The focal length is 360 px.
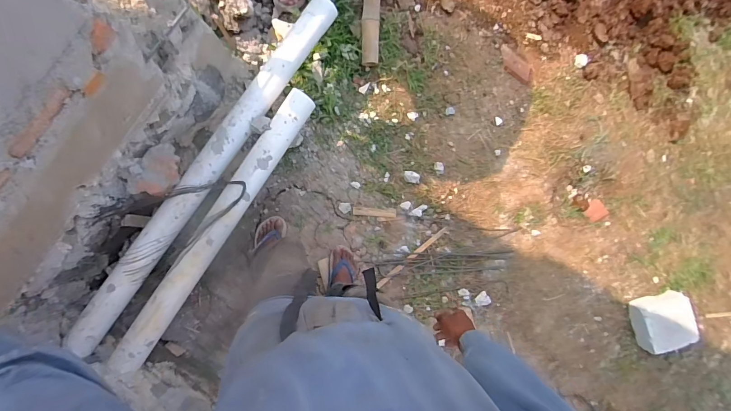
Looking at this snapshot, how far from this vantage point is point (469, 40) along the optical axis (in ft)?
4.798

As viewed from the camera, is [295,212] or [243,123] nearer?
[243,123]

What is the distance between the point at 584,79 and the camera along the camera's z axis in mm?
1528

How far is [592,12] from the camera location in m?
1.494

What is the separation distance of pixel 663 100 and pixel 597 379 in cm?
124.3

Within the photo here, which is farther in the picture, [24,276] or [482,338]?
[24,276]

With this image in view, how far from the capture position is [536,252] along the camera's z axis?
1485 millimetres

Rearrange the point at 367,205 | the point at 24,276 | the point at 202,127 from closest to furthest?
the point at 24,276, the point at 202,127, the point at 367,205

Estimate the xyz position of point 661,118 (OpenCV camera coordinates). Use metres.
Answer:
(1.284, -0.380, 1.567)

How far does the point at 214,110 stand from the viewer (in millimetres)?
1233

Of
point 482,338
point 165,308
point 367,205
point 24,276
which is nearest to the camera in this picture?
point 482,338

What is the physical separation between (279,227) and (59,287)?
0.665 metres

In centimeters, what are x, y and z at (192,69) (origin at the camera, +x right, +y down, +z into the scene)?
(-49.7, -39.1, 103.6)

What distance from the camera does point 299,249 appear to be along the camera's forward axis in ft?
2.761

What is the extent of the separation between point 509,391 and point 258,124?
0.967 m

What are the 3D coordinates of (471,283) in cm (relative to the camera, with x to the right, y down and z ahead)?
(43.6, 31.9, 147.7)

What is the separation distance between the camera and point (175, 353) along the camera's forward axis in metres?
1.272

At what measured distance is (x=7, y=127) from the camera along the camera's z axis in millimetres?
643

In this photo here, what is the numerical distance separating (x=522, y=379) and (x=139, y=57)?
988 mm

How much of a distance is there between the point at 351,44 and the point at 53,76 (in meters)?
0.967

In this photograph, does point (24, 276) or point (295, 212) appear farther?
point (295, 212)

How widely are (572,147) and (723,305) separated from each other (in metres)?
0.954

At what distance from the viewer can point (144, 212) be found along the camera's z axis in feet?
3.964
